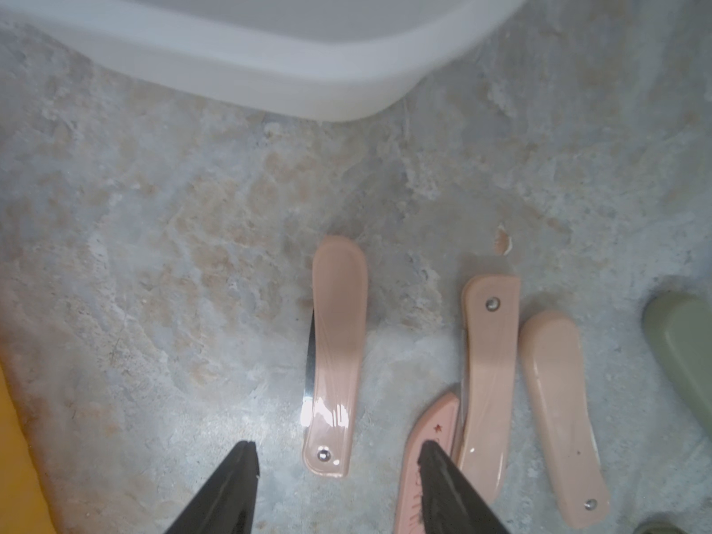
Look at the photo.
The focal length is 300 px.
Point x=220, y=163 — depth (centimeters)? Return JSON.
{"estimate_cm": 12.1}

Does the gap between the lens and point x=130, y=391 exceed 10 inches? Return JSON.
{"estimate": false}

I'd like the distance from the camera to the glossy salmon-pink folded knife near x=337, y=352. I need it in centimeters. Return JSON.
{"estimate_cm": 12.6}

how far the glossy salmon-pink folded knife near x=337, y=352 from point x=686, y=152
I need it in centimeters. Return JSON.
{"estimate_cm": 16.2}

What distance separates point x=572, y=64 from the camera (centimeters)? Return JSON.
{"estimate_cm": 12.7}

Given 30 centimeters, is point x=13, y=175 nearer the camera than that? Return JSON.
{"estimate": true}

